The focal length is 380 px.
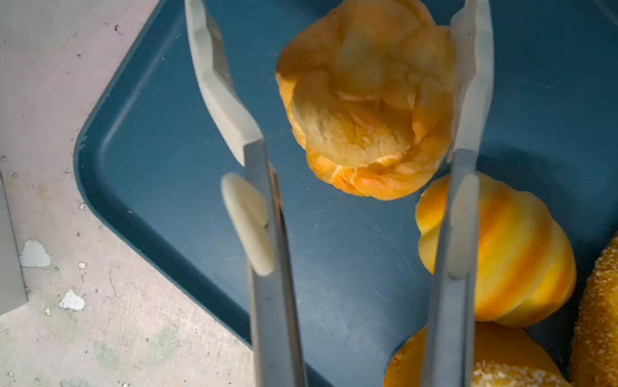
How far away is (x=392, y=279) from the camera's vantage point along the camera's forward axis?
0.219m

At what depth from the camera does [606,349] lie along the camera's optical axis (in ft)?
0.555

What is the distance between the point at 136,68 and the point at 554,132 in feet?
0.763

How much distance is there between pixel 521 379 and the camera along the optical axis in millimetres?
143

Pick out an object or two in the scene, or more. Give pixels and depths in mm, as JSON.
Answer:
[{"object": "small golden bun", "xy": [369, 92], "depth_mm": 132}, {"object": "ridged roll", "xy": [508, 250], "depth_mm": 162}]

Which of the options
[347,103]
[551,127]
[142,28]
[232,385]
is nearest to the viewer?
[347,103]

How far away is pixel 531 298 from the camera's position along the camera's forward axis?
0.546 ft

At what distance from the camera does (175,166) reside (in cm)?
23.6

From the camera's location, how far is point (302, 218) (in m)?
0.224

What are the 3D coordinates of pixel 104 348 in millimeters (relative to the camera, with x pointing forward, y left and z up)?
(265, 135, -98)

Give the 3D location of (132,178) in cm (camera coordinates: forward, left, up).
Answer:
(24.3, 10.3, 0.6)

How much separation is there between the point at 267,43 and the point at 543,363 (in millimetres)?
210

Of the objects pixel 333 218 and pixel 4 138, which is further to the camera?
pixel 4 138

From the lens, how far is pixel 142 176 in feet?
0.791

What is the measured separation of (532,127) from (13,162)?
0.306 meters

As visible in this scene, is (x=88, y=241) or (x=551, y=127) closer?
(x=551, y=127)

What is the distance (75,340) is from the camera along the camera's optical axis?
26.7cm

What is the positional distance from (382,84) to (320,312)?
5.68 inches
